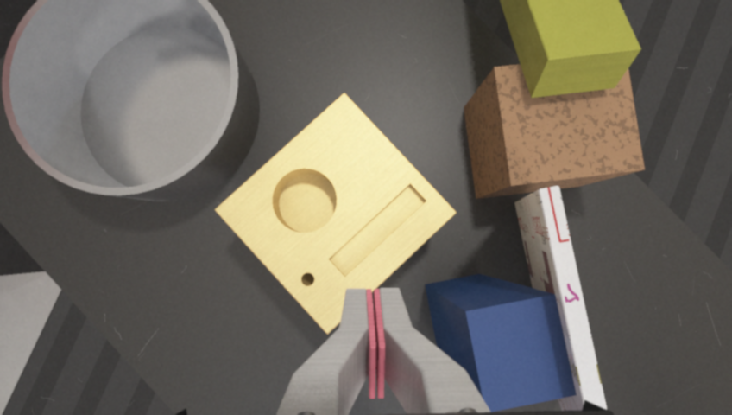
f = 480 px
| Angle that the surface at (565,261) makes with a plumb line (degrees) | 75 |
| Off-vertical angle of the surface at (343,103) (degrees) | 90 |
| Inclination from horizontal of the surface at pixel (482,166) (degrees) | 90 |
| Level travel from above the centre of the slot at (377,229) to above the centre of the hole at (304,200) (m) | 0.040 |
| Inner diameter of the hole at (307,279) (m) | 0.007 |
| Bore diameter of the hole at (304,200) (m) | 0.033 |
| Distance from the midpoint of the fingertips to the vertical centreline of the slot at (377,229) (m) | 0.031 |
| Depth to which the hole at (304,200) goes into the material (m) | 0.021 |
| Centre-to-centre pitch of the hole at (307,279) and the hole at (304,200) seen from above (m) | 0.039 |
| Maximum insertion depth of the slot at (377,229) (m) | 0.005 |
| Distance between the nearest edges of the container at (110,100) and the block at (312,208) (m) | 0.027 |
